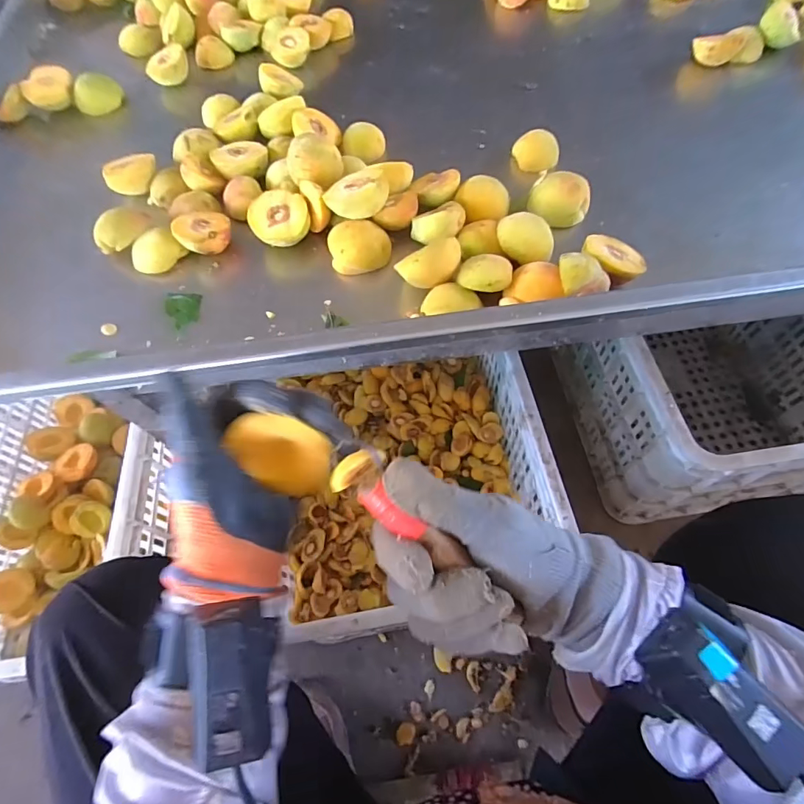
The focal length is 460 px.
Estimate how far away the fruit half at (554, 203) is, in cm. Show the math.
Edges: (527, 200), (590, 200)
Actual size: about 6.8 cm
Size in the image = 590 - 527 = 63 px
Distance from the camera = focal length * actual size / size in the image = 460 * 6.8 / 63 = 49.7 cm
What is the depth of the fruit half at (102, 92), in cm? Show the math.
Edges: (73, 94), (124, 94)
Actual size: about 7.5 cm
Size in the image = 124 - 73 = 51 px
Distance from the camera = focal length * actual size / size in the image = 460 * 7.5 / 51 = 67.6 cm
